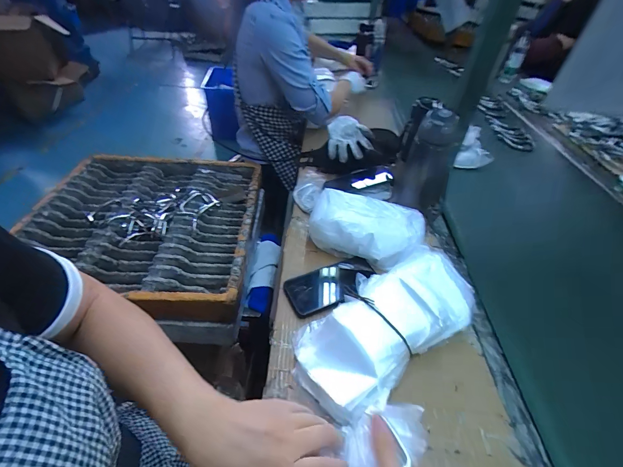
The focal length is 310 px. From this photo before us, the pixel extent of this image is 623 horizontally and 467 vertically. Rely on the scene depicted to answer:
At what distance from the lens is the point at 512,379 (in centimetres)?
45.1

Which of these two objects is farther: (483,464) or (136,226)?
(136,226)

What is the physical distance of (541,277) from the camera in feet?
4.176

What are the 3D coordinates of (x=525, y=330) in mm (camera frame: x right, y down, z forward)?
(950, 431, 1375)

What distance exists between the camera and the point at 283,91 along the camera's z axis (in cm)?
93.2

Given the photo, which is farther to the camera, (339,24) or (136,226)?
(339,24)

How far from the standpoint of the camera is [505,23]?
1.668 feet

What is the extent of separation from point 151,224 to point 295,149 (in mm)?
520

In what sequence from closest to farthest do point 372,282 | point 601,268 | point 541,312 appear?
point 372,282 < point 601,268 < point 541,312

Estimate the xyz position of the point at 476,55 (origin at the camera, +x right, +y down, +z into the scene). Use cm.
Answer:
(29.7, -32.0, 55.6)

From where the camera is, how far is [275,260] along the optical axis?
0.963 meters

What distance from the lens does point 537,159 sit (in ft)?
3.286

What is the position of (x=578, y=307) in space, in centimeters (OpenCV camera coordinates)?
(105.5, 29.3, 122.4)

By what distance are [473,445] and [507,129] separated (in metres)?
1.088

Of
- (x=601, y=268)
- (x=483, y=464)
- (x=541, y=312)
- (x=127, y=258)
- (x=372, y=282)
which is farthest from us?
(x=541, y=312)

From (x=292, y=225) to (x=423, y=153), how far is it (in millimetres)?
298

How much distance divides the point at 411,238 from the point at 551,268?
103.1 centimetres

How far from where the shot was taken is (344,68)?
140.8cm

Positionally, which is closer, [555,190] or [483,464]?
[483,464]

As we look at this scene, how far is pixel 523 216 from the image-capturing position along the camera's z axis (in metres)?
1.148

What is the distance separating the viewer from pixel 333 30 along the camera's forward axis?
7.035 feet

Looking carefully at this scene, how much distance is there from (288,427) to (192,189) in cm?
76.4

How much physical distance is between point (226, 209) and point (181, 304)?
290mm
